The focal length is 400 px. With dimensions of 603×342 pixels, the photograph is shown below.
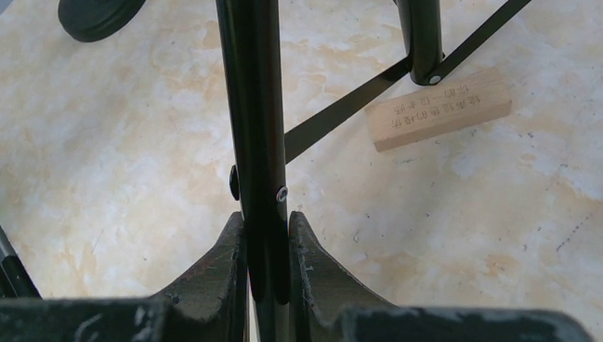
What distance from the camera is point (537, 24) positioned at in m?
0.238

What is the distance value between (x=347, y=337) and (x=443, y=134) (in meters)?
0.219

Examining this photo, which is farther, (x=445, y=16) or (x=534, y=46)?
(x=445, y=16)

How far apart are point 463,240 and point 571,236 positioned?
48mm

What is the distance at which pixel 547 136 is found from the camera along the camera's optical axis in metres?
0.215

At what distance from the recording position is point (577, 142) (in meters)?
0.209

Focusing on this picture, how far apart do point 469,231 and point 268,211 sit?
0.141m

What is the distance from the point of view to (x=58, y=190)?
0.324m

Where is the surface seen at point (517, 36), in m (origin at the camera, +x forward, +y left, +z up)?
(0.240, -0.128, 0.079)

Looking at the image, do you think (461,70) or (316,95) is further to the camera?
(316,95)

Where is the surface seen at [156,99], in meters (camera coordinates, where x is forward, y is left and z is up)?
(0.324, 0.119, 0.058)

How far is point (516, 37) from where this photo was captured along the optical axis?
0.240 m

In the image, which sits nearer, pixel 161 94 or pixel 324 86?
pixel 324 86

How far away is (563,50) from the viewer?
8.97 inches

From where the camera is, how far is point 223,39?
0.087m

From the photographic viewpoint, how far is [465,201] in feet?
0.711

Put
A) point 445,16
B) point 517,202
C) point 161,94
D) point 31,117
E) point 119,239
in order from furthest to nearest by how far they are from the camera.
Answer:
point 31,117
point 161,94
point 119,239
point 445,16
point 517,202

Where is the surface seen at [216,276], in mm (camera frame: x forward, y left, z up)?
(86, 19, -23)

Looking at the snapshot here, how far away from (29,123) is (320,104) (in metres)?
0.292

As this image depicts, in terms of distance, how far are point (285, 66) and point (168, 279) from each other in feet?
0.550

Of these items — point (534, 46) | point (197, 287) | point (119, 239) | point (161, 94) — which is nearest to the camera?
point (197, 287)

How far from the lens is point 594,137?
0.681 feet

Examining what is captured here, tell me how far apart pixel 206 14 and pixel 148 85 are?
79 mm
